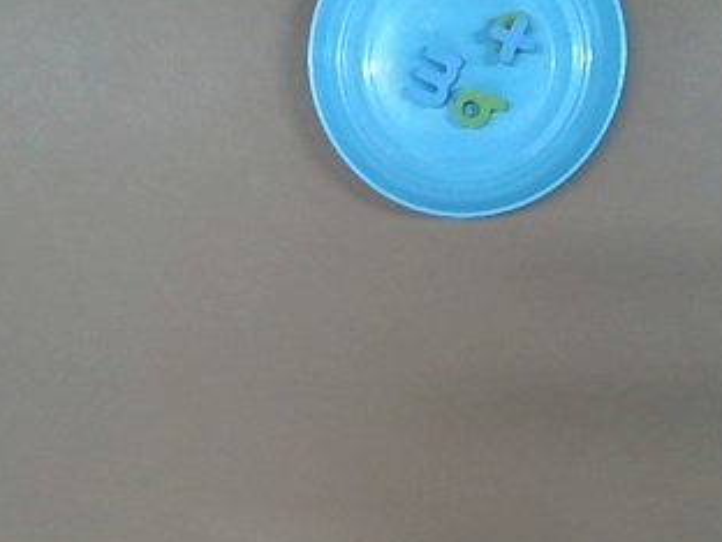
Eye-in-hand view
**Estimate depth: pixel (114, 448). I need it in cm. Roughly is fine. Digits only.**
64

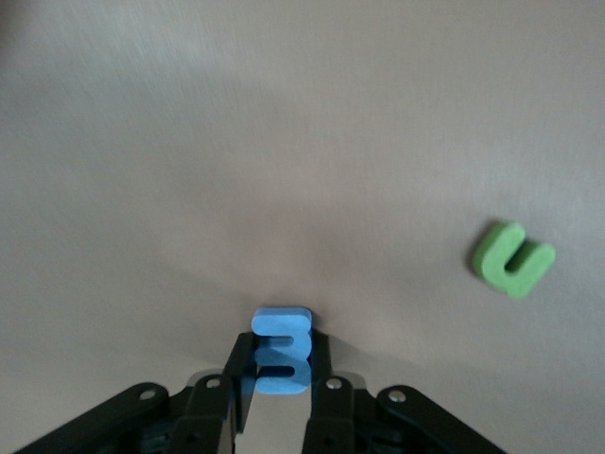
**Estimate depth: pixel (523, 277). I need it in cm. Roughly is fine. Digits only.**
14

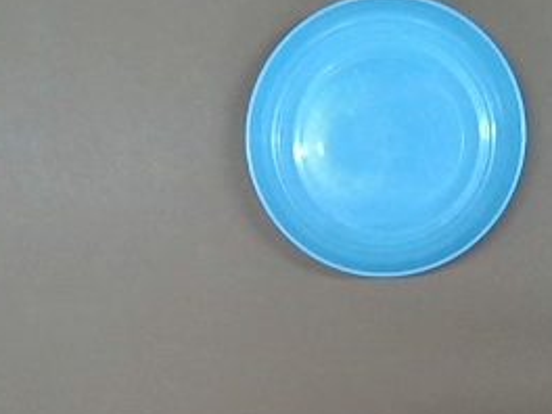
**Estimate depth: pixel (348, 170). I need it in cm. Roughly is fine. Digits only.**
61

